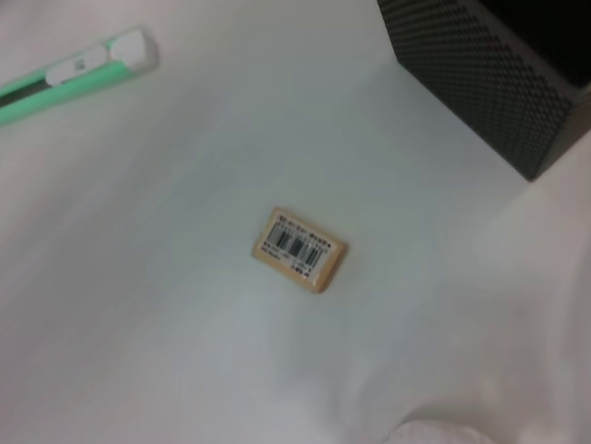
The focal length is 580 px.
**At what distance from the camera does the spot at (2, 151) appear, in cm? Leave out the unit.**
28

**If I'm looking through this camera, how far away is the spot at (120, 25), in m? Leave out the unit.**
0.27

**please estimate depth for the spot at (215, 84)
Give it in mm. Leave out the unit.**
252

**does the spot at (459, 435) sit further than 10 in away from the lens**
Nope

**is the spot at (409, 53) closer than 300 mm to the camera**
Yep

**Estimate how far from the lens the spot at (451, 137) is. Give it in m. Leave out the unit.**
0.22

